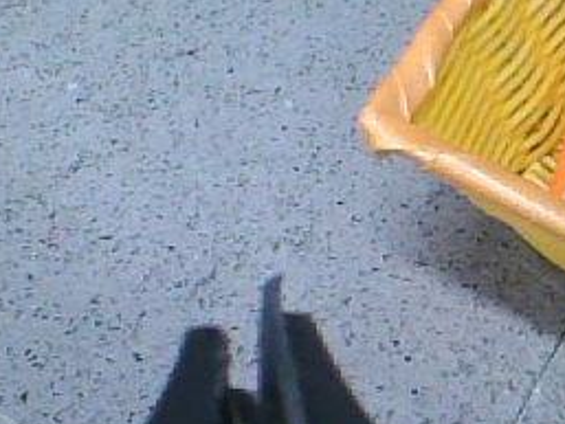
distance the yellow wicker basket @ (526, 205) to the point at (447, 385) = 7.2 cm.
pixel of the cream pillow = Not in this picture.
